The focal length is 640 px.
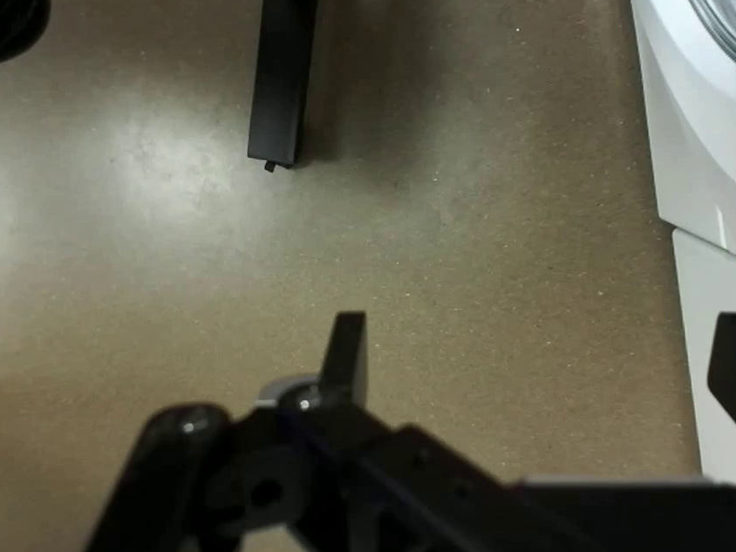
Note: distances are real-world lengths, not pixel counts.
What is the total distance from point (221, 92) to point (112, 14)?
19.4 cm

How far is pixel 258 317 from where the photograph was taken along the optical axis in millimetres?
999

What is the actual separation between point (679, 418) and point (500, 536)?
3.132 ft

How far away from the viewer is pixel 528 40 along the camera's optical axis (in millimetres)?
848

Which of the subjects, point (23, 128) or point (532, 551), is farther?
point (23, 128)

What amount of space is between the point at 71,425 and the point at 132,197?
40.0 centimetres

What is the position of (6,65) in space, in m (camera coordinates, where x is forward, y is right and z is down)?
(1.002, -0.541, -0.317)

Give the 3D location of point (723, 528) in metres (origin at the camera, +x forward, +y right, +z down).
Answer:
(0.084, 0.048, 0.034)

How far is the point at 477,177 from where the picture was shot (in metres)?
0.895

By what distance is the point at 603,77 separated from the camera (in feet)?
2.745

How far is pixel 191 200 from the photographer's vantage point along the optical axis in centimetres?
98.4

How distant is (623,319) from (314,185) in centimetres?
48.8

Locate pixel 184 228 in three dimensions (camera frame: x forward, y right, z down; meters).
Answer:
(0.995, -0.277, -0.072)

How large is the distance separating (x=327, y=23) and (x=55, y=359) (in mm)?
688

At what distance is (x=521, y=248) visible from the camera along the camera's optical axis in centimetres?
90.1

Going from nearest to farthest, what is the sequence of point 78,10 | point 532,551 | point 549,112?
point 532,551 → point 549,112 → point 78,10

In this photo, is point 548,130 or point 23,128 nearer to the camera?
point 548,130

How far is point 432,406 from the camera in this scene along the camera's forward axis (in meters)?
0.974

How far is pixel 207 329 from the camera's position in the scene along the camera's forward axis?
1.019m

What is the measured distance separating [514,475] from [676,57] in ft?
2.235

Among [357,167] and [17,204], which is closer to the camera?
[357,167]

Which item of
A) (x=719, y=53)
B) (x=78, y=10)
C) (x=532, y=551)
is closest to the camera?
(x=532, y=551)

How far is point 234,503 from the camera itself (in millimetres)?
114
